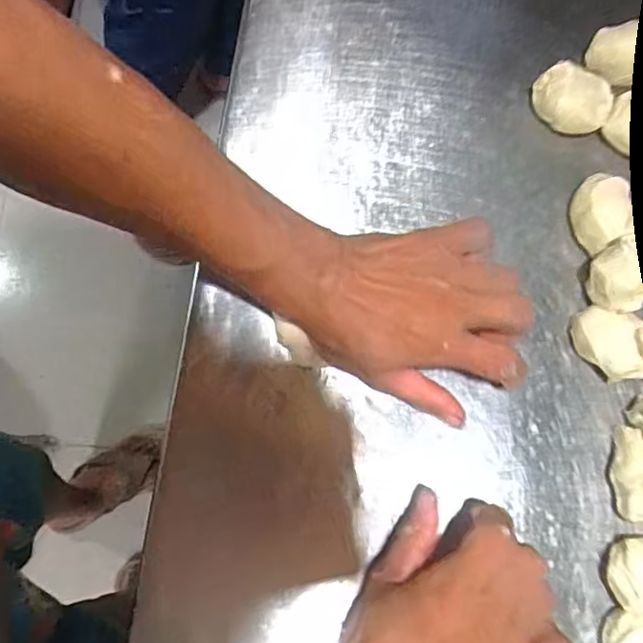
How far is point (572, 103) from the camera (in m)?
0.407
